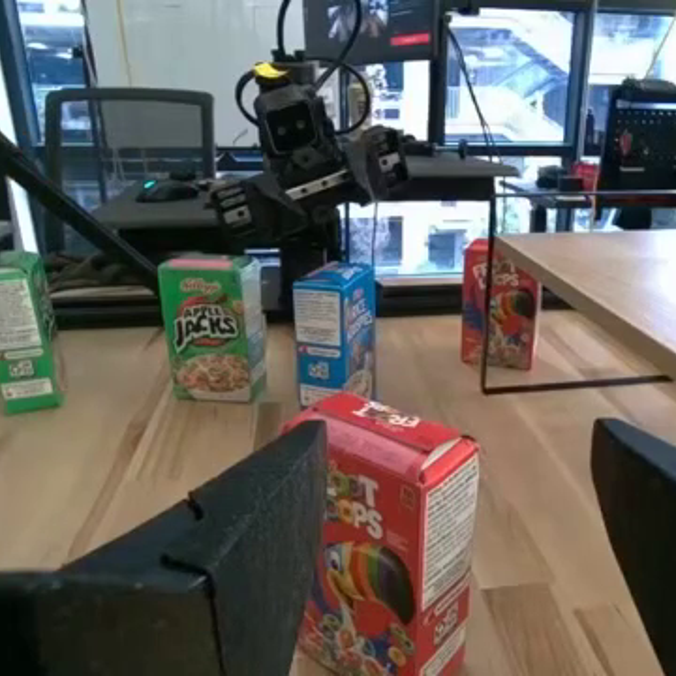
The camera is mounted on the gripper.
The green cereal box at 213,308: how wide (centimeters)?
8.4 centimeters
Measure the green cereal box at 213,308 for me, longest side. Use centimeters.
12.7 centimeters
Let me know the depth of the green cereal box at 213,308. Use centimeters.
51.1 centimeters
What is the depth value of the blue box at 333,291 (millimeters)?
449 millimeters
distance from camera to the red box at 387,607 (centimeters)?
24.6 centimeters
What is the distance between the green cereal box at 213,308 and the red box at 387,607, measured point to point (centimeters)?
33.6 centimeters
